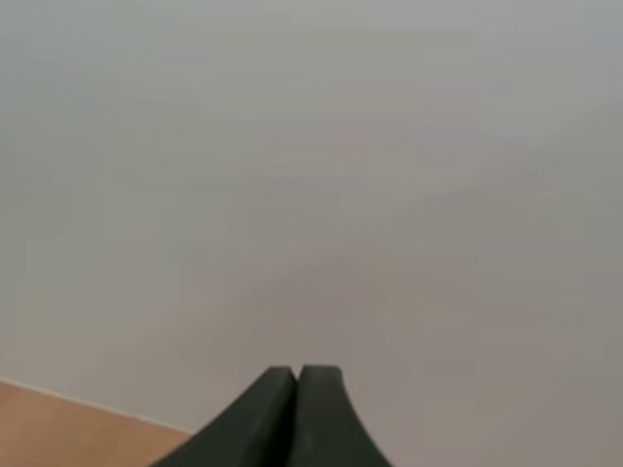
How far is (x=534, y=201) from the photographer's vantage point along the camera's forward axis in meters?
0.429

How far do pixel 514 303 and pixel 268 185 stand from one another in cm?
20.1

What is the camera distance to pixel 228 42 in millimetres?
460

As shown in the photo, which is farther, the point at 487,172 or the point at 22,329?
the point at 22,329

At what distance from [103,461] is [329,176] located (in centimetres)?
29.2

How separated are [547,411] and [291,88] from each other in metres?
0.307

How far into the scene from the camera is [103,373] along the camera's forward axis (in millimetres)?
605

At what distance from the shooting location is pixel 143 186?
524 millimetres

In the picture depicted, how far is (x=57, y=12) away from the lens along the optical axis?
495 mm

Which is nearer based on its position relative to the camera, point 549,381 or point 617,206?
point 617,206

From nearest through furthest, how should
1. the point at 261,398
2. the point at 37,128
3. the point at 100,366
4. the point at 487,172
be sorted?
the point at 261,398 < the point at 487,172 < the point at 37,128 < the point at 100,366

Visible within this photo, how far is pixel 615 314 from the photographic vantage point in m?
0.436

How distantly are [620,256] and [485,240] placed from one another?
0.092m

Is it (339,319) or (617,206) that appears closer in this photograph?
(617,206)

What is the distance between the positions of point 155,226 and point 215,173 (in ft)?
0.242

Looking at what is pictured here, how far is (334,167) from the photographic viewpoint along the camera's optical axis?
1.530 feet

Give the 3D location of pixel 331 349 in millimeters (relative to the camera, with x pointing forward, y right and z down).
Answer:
(519, 17, 93)

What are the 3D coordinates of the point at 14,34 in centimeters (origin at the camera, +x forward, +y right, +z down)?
(51.4, -22.8, -15.4)

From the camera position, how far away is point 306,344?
1.722ft

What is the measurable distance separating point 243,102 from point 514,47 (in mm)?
194

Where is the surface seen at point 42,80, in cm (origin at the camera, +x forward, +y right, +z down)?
(52.1, -20.9, -12.0)

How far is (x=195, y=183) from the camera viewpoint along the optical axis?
50.8 centimetres

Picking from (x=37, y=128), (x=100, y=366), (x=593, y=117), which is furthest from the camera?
(x=100, y=366)
